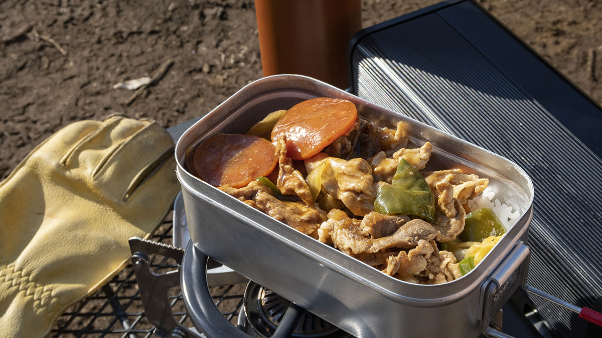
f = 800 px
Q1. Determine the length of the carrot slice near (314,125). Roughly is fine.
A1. 4cm

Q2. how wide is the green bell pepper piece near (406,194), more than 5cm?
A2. nope

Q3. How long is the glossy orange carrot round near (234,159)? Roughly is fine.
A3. 4cm

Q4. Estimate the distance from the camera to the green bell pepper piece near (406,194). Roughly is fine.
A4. 36cm

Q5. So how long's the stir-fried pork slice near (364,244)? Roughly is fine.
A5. 5cm

